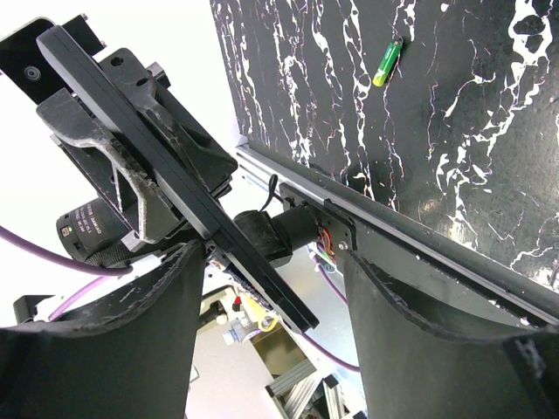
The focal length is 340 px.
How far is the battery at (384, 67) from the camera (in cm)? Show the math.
Real span ≈ 4.4 cm
Endpoints: (376, 86), (399, 38)
Apparent span = √((399 - 376)² + (86 - 38)²) = 53 px
Distance from the camera = focal length × real span / apparent span = 340 × 4.4 / 53 = 28.2 cm
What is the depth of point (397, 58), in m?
0.296
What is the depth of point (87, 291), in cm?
35.3
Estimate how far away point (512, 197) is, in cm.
25.7
